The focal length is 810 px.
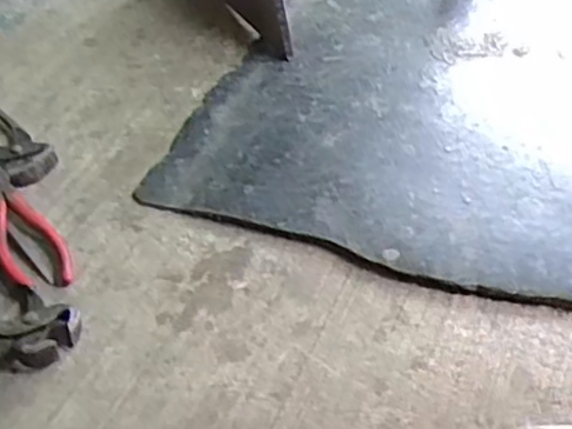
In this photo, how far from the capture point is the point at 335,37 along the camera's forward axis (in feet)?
2.693

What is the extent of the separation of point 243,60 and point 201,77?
0.149 ft

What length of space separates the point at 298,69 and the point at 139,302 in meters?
0.294

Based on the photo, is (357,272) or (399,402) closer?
(399,402)

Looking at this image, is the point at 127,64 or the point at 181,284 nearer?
the point at 181,284

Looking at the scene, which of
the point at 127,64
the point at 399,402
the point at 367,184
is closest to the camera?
the point at 399,402

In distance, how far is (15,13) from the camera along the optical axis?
0.823m

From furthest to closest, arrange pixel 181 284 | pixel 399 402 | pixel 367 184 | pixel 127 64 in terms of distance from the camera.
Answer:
pixel 127 64, pixel 367 184, pixel 181 284, pixel 399 402

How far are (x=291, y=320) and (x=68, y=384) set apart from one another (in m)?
0.165

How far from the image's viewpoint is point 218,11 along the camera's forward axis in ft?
2.764

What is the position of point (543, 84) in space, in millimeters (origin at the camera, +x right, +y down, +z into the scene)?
(265, -133, 808)

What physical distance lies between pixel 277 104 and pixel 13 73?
0.249m

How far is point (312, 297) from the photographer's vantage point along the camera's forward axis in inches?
25.05

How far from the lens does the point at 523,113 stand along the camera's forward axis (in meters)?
0.790

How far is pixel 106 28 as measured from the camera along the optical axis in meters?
0.817

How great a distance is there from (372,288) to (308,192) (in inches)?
4.12

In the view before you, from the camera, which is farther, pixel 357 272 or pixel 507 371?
pixel 357 272

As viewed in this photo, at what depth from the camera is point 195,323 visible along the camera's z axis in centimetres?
61.6

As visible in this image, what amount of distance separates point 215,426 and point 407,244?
0.214 m

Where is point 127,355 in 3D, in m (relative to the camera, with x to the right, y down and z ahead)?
(-0.113, 0.100, 0.592)

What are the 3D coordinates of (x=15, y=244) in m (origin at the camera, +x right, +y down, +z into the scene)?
(-0.206, 0.023, 0.636)

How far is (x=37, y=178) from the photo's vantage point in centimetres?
68.5

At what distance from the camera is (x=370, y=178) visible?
27.80 inches
